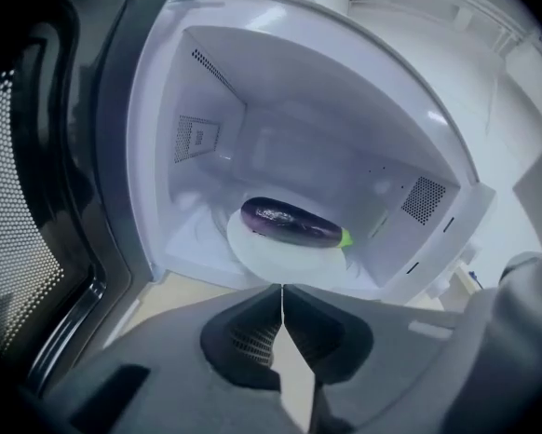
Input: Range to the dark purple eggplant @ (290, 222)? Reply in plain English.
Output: 159 mm from the camera.
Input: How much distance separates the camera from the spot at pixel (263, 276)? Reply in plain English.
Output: Close to 144 mm.
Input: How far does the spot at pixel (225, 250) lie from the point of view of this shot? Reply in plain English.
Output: Roughly 157 mm from the viewpoint.
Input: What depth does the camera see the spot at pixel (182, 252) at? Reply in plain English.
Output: Its depth is about 132 mm.
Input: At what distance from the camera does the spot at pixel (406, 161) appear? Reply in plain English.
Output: Its depth is about 162 mm.
